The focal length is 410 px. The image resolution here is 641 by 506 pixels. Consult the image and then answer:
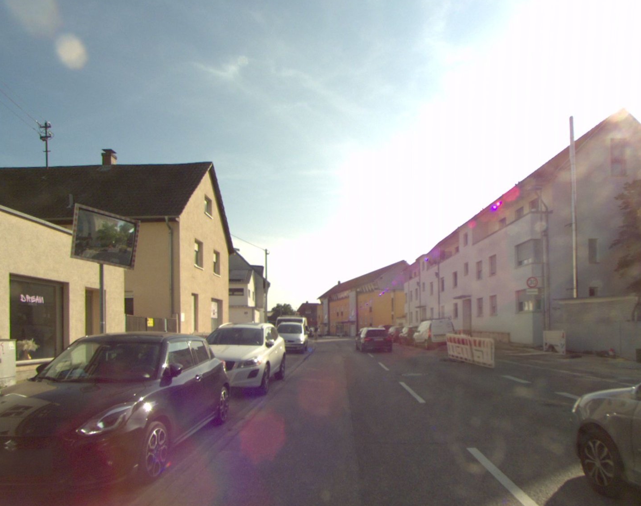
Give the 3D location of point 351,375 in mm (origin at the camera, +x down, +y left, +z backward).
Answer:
(4240, -1094, -13568)

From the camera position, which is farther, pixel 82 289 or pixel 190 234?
pixel 190 234

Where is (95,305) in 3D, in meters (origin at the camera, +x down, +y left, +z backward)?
(1.63, 6.76, -12.52)

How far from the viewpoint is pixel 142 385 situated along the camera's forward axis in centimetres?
529

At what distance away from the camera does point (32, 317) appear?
13.1 meters

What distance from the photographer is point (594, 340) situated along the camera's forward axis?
16.3 metres

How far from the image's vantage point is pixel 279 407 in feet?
27.1

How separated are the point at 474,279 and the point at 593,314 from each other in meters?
13.8

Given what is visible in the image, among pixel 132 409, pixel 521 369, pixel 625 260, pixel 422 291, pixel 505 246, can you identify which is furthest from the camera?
pixel 422 291

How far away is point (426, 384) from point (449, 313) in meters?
27.6

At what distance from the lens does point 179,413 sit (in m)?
4.72

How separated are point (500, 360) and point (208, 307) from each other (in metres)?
14.4

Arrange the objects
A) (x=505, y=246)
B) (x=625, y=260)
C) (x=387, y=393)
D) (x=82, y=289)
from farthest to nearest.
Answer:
(x=505, y=246)
(x=625, y=260)
(x=82, y=289)
(x=387, y=393)

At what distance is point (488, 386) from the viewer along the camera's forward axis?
10.5m

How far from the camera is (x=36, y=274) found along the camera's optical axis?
9.98 m

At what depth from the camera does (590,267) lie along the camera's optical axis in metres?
22.5

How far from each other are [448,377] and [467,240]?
23490 millimetres

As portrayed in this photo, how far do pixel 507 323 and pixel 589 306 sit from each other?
7636 mm

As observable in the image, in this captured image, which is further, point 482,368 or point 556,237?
point 556,237

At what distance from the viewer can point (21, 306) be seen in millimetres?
11901

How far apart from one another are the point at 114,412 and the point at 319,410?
185 inches

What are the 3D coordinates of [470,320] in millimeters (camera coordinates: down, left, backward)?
(5678, -12602, -33116)

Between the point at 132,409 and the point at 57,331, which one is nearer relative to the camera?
the point at 132,409
